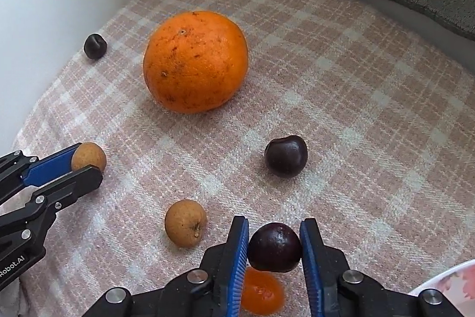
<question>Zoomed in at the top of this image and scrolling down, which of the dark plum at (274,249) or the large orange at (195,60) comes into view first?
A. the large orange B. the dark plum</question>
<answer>A. the large orange</answer>
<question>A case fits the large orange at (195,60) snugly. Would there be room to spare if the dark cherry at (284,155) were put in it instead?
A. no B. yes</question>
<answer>B. yes</answer>
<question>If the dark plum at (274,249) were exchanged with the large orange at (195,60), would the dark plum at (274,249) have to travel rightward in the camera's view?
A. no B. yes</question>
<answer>A. no</answer>
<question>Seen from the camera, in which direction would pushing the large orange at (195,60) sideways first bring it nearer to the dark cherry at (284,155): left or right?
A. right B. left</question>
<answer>A. right</answer>
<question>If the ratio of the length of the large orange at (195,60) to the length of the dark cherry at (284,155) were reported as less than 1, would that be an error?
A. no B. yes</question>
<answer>B. yes</answer>
